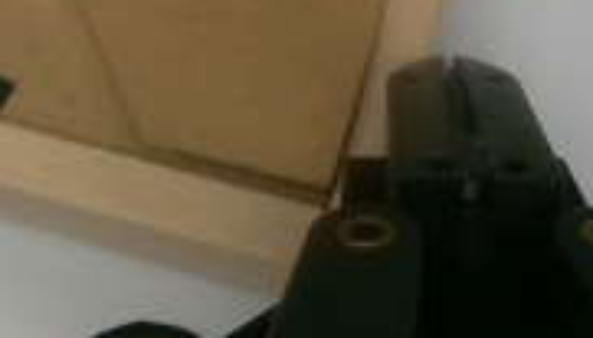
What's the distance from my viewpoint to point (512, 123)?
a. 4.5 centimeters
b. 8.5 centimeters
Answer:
b
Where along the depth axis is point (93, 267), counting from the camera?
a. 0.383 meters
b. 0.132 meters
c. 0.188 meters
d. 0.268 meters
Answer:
b
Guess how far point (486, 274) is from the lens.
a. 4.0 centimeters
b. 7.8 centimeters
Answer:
b
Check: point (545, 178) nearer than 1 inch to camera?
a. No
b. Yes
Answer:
a
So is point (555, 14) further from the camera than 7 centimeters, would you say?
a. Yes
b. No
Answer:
a
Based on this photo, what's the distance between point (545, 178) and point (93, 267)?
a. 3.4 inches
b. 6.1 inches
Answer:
a
